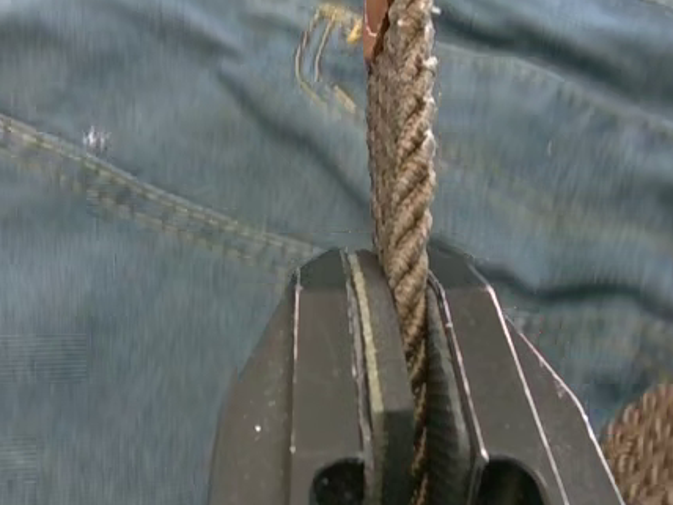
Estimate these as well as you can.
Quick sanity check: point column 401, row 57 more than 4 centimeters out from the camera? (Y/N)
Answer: Y.
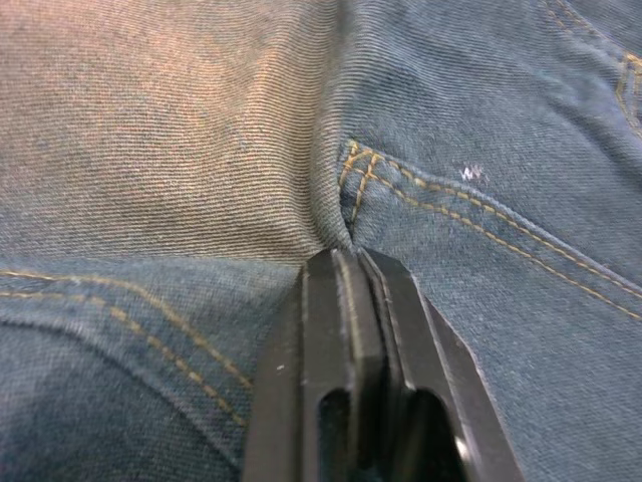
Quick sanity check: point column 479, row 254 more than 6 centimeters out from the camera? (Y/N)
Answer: Y.
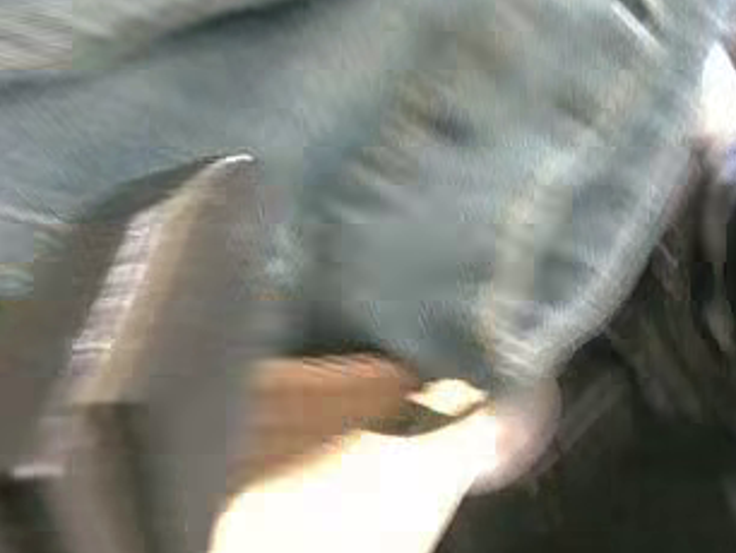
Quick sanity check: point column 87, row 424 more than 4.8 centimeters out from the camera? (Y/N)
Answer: Y.
